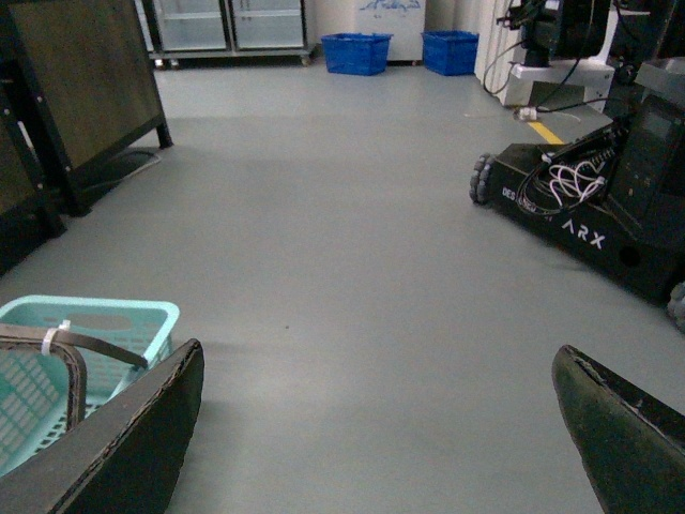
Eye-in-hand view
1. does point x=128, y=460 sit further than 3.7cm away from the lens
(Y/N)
Y
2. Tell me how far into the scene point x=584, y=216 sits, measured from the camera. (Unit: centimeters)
101.8cm
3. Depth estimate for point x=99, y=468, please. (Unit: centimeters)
6.3cm
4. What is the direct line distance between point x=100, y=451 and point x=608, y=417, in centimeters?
8.9cm
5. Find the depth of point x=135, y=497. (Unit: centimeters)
7.3cm
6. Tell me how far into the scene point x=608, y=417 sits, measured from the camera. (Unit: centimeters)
8.0cm
